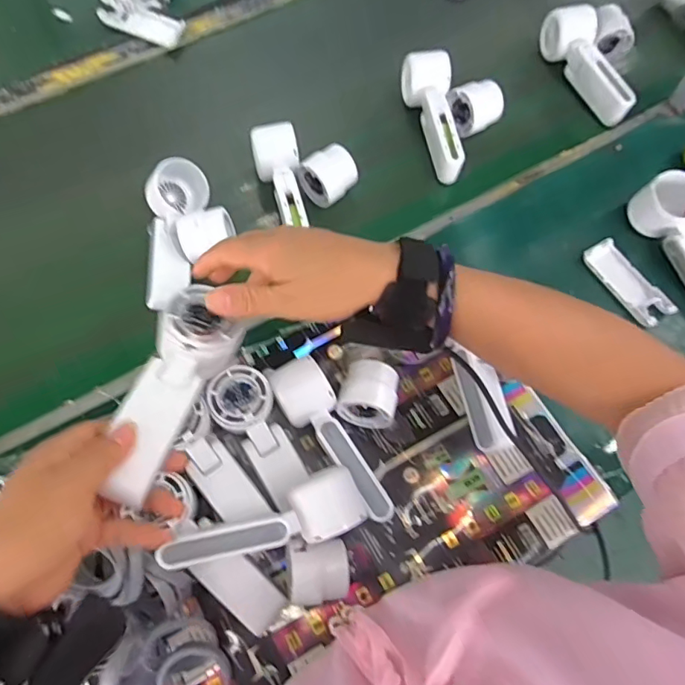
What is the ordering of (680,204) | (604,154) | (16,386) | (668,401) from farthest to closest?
1. (16,386)
2. (604,154)
3. (680,204)
4. (668,401)

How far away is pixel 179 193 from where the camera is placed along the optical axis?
1.951 feet

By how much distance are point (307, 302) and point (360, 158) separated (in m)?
0.43

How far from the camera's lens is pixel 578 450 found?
498 mm

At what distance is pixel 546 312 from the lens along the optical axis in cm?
33.7

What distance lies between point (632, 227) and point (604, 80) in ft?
0.68

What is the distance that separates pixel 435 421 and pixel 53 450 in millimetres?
349

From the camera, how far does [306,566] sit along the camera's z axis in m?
0.40

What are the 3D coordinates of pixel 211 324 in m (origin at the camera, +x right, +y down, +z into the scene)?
(-0.098, -0.012, 0.371)

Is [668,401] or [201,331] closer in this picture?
[668,401]

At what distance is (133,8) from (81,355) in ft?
1.84

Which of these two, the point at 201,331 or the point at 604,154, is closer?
the point at 201,331

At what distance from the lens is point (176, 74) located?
719 millimetres

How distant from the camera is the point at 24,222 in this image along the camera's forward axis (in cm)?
81.0

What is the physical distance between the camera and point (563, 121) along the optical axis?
710 mm

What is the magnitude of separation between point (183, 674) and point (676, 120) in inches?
33.33

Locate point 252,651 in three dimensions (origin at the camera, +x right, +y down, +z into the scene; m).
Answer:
(-0.079, 0.269, 0.416)

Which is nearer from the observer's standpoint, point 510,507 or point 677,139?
point 510,507

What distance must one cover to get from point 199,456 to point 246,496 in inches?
2.15

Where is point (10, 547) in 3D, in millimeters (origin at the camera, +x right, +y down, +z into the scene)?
(-156, 97, 223)

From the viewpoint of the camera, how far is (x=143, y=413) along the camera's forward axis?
1.034 feet

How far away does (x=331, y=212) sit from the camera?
62.7 centimetres

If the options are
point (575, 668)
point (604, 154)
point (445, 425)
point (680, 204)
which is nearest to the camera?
point (575, 668)
